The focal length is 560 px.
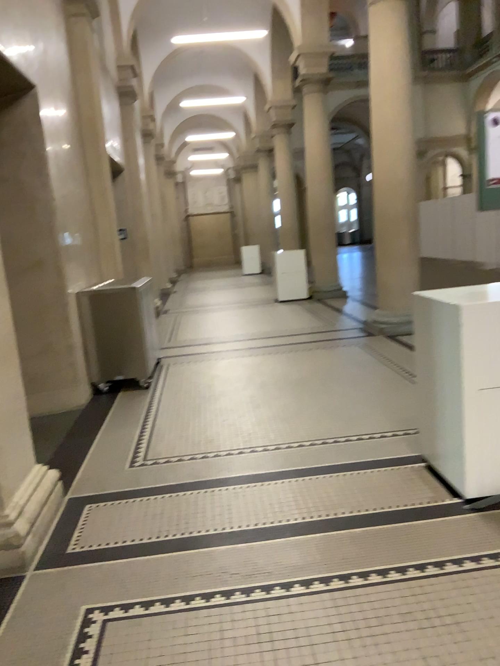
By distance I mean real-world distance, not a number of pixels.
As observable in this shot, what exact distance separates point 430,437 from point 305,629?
1.55 meters

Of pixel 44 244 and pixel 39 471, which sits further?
pixel 44 244

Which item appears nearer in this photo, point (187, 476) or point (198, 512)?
point (198, 512)

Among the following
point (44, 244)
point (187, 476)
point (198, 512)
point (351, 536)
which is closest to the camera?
point (351, 536)

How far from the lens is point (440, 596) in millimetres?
2074

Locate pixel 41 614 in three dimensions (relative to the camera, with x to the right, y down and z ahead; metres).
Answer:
(-0.82, 1.11, 2.19)

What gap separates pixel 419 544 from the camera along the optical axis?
239cm

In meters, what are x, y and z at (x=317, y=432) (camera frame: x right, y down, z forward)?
(0.46, 0.70, 3.85)

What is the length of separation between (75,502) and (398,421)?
2.19m

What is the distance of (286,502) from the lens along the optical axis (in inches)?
114

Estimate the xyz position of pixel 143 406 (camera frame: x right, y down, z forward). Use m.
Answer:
(-0.92, 0.64, 4.75)

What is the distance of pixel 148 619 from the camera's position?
2.11 m

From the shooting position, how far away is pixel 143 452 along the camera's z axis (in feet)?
12.3

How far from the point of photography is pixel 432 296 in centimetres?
289

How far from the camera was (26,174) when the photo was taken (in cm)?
457

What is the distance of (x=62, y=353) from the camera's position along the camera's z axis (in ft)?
16.3

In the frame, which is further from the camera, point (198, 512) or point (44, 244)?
point (44, 244)

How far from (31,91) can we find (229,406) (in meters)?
3.07

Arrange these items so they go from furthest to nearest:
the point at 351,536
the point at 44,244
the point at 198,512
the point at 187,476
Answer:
the point at 44,244, the point at 187,476, the point at 198,512, the point at 351,536

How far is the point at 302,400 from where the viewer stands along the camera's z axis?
453cm

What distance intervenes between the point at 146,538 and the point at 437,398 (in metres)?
1.65

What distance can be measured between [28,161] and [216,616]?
12.8ft

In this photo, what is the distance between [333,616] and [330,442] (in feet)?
5.51
